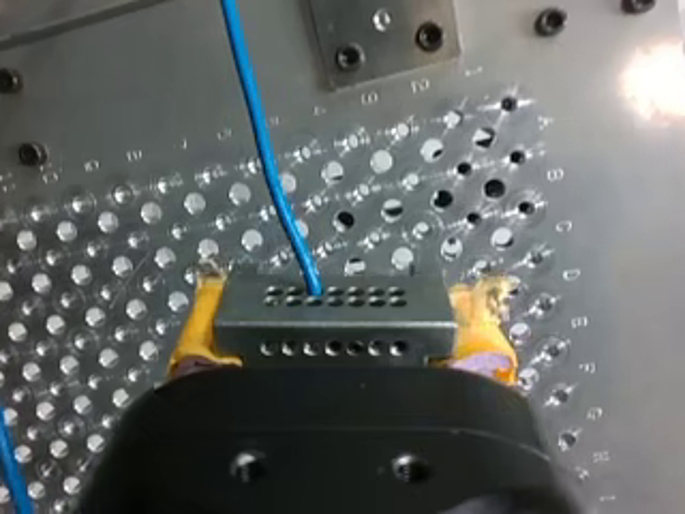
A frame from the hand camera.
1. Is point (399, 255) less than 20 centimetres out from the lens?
no
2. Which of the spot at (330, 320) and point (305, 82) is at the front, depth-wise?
spot at (330, 320)
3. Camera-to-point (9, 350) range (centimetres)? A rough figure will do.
30
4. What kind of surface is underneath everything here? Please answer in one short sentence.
It is a grey metal plate with rows of holes in it.
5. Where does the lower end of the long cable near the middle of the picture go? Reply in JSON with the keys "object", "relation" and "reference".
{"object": "blue cable", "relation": "in", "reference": "a hole in the grey metal block"}
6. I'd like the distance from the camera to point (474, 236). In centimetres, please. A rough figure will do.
26
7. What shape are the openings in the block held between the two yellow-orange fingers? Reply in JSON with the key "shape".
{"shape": "round"}
